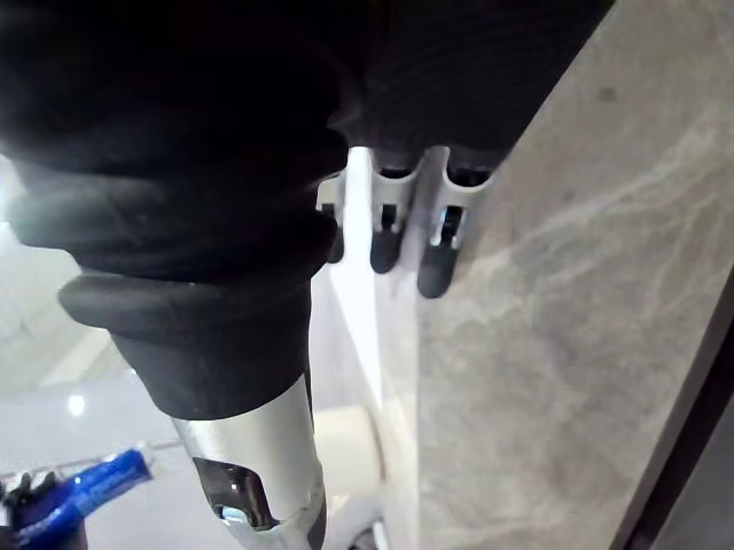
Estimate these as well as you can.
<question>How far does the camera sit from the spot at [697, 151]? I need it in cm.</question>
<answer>12.8 centimetres.</answer>
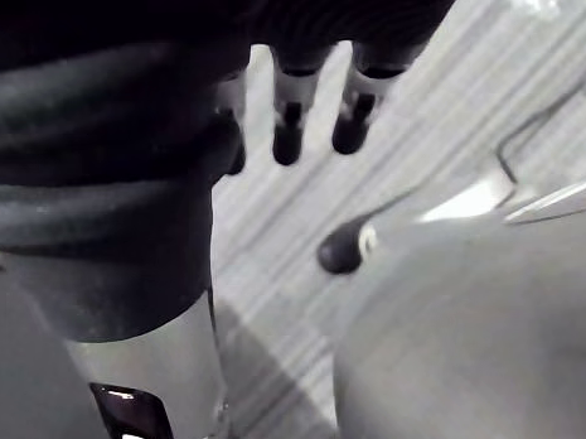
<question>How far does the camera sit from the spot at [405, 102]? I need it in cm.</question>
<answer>56.0 centimetres.</answer>
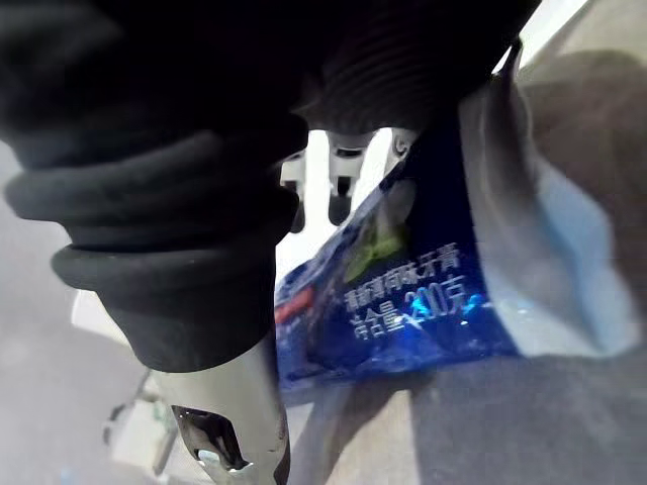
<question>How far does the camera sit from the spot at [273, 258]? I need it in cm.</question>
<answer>7.0 centimetres.</answer>
